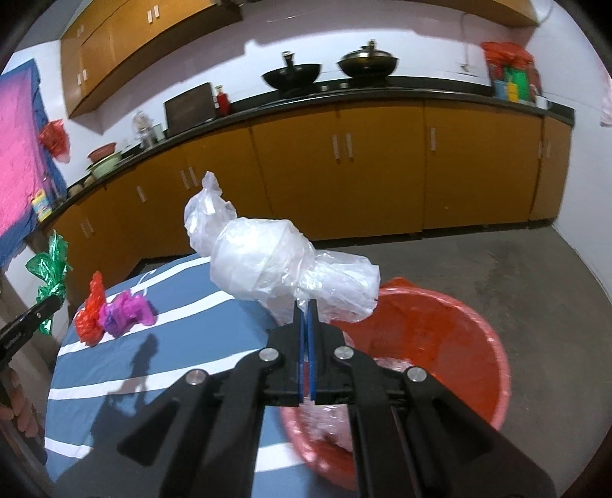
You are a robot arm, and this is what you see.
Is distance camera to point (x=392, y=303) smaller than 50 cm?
Yes.
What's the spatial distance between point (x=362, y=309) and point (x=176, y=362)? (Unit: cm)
29.8
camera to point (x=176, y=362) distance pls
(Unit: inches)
10.9
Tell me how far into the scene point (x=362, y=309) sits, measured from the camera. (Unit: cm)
12.2
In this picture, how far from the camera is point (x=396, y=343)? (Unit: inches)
14.1
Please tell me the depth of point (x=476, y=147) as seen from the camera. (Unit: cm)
80.4
